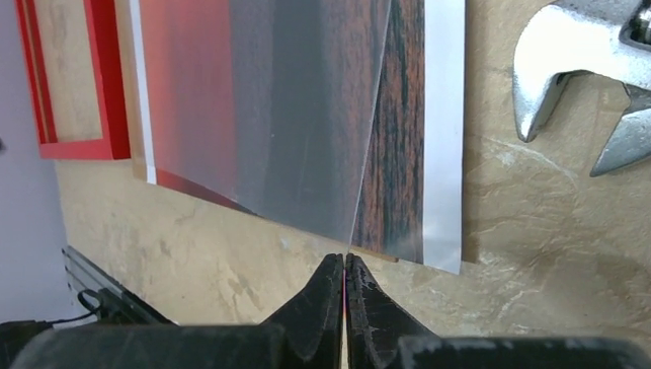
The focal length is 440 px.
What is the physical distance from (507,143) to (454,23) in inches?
1.74

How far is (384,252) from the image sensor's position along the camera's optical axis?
0.614ft

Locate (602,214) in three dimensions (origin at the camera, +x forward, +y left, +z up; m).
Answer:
(0.123, -0.081, -0.009)

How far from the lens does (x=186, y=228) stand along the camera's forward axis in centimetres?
34.6

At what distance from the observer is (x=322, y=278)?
0.114m

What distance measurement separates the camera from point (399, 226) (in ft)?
0.587

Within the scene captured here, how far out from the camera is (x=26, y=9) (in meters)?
0.615

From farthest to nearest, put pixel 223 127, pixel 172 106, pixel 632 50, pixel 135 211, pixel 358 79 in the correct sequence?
pixel 135 211 > pixel 172 106 > pixel 223 127 > pixel 358 79 > pixel 632 50

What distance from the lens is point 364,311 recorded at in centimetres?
9.1

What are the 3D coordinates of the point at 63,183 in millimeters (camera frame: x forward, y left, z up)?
(655, 379, 1)

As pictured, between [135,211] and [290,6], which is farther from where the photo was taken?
[135,211]

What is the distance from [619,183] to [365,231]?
102 millimetres

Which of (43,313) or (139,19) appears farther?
(43,313)

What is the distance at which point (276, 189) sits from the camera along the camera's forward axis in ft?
0.796

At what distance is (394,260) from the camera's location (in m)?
0.186

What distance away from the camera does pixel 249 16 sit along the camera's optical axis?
0.237m

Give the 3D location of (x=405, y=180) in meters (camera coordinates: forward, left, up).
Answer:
(0.173, -0.032, 0.001)

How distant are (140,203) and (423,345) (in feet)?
1.388

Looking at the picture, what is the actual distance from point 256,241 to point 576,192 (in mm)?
188

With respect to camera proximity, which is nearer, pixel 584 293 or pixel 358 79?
pixel 584 293

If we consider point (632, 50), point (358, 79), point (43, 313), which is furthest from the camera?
point (43, 313)

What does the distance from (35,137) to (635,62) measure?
769 millimetres

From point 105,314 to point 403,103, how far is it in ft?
1.688
